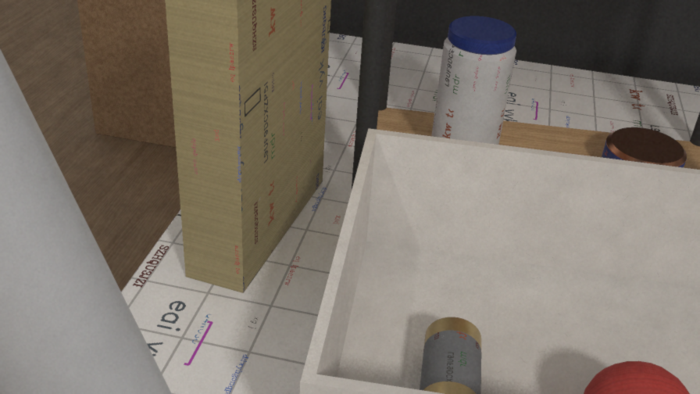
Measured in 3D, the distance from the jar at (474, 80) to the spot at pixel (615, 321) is 27.0 centimeters.
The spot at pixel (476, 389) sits 56.0 centimeters from the camera.
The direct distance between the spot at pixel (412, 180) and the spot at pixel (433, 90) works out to 35.4 centimeters.
